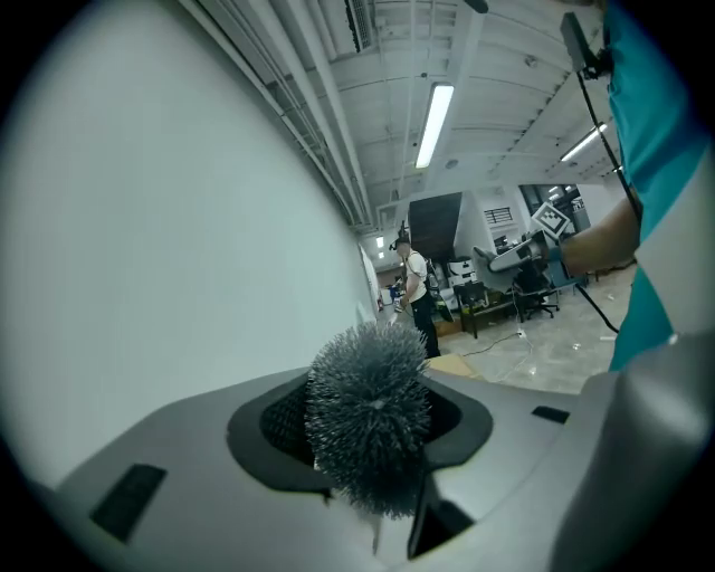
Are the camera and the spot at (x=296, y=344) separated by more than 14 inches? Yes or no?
yes

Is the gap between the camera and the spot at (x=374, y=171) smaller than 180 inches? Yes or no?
yes

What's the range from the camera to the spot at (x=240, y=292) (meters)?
0.479 meters, roughly.

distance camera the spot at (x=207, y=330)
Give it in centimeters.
The spot at (x=207, y=330) sits about 33.4 centimeters away.

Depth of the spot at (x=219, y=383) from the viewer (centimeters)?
Close to 31.7 centimeters.

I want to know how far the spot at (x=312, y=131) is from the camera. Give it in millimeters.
1175 millimeters or so.

